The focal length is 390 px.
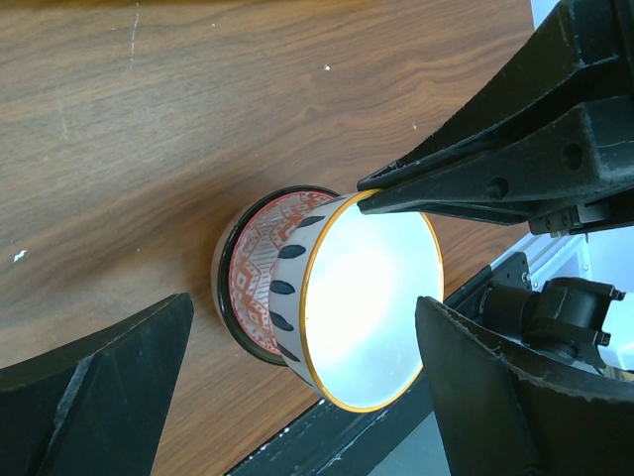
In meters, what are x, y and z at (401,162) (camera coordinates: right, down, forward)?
(0.035, -0.036, 0.175)

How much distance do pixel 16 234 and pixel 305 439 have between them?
288 mm

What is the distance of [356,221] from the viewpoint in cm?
20.9

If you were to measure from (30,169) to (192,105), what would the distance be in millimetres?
112

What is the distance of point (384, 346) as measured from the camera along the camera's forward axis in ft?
0.720

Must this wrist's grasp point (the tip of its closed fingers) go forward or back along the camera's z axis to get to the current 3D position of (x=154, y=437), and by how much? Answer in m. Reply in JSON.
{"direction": "back", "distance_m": 0.033}

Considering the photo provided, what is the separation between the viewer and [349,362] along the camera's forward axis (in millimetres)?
211

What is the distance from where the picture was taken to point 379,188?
0.622ft

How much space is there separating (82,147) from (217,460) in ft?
0.860

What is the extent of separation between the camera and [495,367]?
0.272ft

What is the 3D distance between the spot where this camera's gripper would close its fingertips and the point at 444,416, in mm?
62

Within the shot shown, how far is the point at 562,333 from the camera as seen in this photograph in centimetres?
38.0

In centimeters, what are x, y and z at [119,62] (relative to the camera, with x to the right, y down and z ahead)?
(-13.7, -11.9, 25.6)

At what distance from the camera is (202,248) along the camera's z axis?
29.8 centimetres

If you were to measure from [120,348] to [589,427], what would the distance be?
9.8cm

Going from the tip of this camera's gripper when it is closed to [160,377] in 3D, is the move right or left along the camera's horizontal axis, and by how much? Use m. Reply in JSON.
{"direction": "left", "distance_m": 0.043}

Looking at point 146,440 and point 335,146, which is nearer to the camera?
point 146,440

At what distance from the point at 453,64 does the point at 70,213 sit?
413mm

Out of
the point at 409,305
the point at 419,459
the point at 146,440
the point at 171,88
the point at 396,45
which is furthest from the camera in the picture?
the point at 419,459

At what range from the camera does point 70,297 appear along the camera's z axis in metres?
0.251

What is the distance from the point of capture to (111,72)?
0.254 metres

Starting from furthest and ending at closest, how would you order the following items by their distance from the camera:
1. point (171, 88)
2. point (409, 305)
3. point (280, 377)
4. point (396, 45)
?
point (396, 45)
point (280, 377)
point (171, 88)
point (409, 305)

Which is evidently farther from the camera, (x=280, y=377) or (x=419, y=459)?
(x=419, y=459)

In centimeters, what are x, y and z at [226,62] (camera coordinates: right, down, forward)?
(-7.5, -13.7, 29.6)

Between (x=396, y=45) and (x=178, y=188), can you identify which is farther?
(x=396, y=45)

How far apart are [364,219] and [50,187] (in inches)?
7.79

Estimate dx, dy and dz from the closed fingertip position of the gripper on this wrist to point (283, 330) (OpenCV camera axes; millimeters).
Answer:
(-10, 17, 29)
